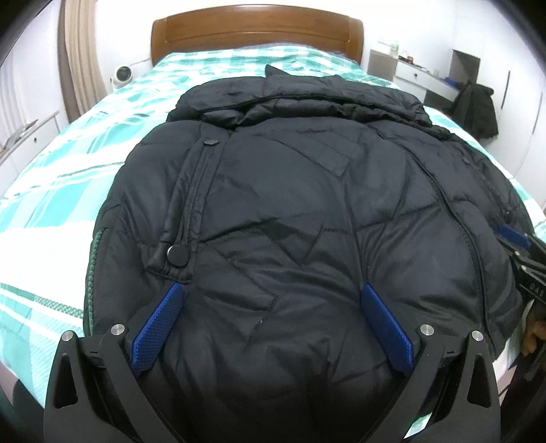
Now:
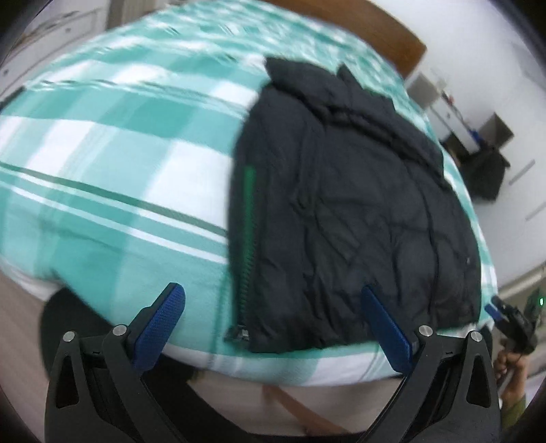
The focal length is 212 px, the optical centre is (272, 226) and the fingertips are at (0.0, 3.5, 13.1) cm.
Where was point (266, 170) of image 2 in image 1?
[109, 231]
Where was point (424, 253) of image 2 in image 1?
[443, 239]
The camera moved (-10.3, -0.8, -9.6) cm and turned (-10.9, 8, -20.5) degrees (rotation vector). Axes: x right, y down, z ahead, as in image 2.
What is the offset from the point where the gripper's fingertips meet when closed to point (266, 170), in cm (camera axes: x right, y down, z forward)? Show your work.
In image 1: (109, 231)
Lens distortion: too large to triangulate
Depth by eye ~ 17.6 cm
Right of the camera = (x - centre x) * depth / focal length = (266 - 272) * 17.6 / 212 = -0.5 cm
Down from the camera = (y - centre y) * depth / focal length = (170 - 226) * 17.6 / 212 = -4.6 cm
From the fingertips = (right, down, depth) - fingertips = (-0.5, -4.6, 17.6) - (0.0, 3.5, 13.1) = (-0.5, -8.1, 4.5) cm
Would closing now pinch that exact spot? no
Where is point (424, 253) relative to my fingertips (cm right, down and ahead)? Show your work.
In image 1: (443, 239)
Lens distortion: too large to triangulate
Depth by eye ~ 20.7 cm
Right of the camera ~ 18.5 cm
Down from the camera ~ 3.3 cm
From the fingertips = (right, down, depth) - fingertips = (18.5, 3.3, 20.7) - (0.0, 3.5, 13.1) = (18.5, -0.2, 7.6) cm
Would closing now pinch that exact spot? no
